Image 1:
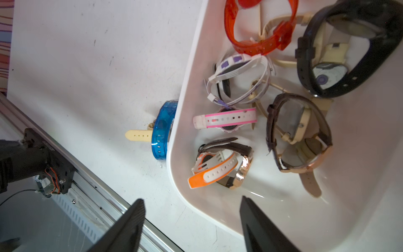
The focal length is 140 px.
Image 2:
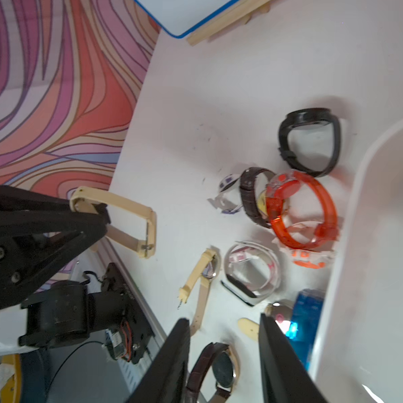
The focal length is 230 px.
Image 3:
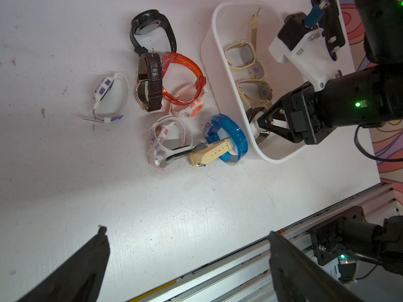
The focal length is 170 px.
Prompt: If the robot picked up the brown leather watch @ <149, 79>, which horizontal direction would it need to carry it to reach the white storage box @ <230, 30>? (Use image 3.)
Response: right

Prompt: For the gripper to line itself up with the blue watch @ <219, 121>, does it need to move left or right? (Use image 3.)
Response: right

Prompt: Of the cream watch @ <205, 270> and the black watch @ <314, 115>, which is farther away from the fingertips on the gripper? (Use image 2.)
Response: cream watch

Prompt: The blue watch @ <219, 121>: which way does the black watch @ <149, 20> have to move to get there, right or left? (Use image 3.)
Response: right

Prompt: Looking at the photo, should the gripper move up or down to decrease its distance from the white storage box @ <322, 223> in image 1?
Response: down

